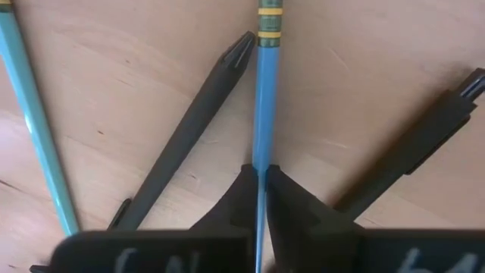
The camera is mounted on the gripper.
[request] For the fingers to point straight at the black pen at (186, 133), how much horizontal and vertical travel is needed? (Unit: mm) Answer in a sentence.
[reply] Shift 33 millimeters left and 21 millimeters up.
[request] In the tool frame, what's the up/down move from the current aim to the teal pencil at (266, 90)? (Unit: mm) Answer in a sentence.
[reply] Nudge it 40 millimeters up.
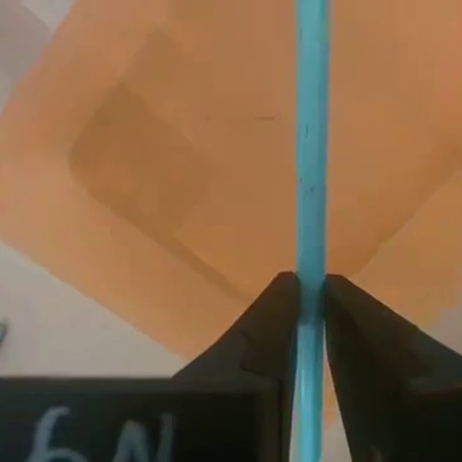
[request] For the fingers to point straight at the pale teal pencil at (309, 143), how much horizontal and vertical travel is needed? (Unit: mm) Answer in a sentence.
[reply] Shift 2 millimeters left and 40 millimeters up.
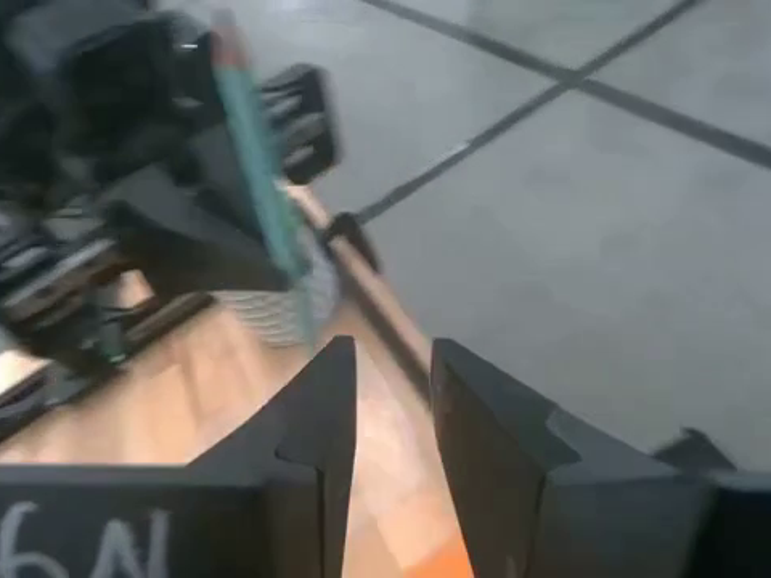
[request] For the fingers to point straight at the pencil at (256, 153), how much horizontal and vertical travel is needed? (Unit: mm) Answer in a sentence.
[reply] Shift 34 millimeters left and 39 millimeters up.
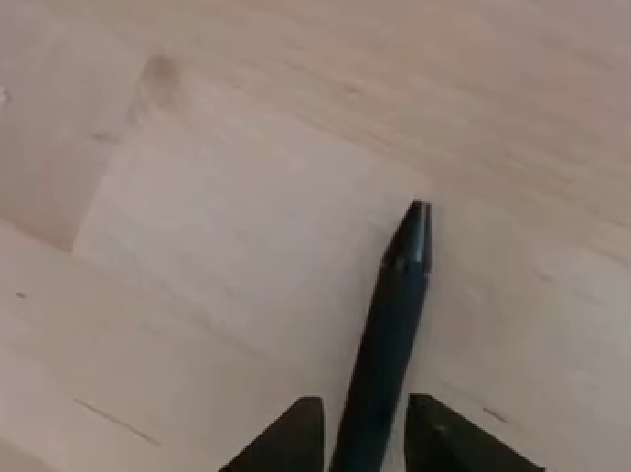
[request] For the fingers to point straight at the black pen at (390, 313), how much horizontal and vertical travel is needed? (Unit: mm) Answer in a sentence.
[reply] Shift 5 millimeters right and 16 millimeters up.
